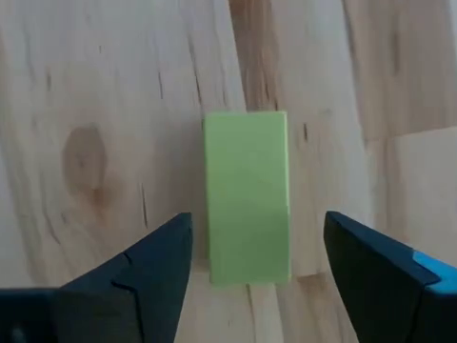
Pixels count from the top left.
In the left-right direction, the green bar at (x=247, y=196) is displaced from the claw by 0.5 centimetres to the left.
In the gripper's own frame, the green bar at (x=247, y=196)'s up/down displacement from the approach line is 0.9 centimetres up.
